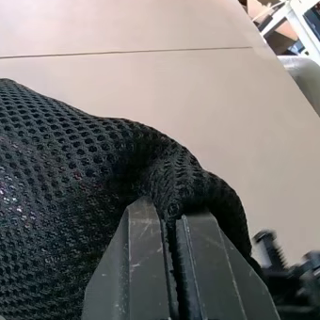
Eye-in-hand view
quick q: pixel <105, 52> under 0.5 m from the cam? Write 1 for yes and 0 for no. 1
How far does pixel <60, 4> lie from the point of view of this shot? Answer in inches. Roughly 12.6 in from the viewpoint.
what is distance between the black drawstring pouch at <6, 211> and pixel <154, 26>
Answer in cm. Around 35.0 cm.
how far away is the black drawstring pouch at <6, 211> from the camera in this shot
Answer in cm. That's 11.4 cm.
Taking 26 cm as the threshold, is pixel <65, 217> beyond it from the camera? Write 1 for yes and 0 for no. 0
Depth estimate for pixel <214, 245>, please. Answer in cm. Roughly 7.1 cm.
